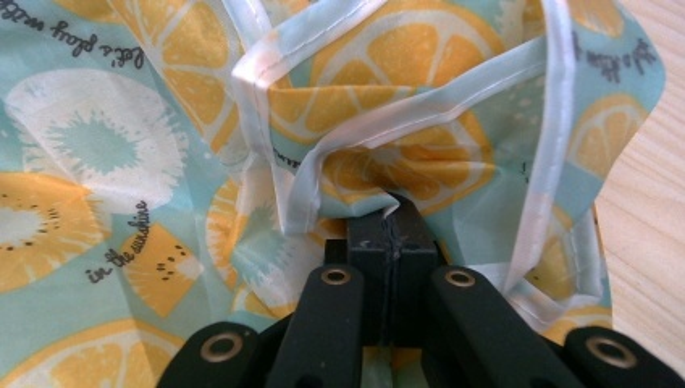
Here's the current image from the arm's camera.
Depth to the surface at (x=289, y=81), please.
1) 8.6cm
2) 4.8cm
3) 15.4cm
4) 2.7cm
1) 8.6cm

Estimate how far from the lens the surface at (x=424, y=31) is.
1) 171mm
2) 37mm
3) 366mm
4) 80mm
4) 80mm

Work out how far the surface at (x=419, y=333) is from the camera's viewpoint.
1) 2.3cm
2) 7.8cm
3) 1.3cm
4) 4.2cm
2) 7.8cm

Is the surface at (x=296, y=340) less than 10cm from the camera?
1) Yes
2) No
1) Yes

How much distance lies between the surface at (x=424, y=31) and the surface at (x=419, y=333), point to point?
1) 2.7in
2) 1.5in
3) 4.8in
1) 2.7in

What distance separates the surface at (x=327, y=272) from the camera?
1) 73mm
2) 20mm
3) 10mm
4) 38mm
1) 73mm

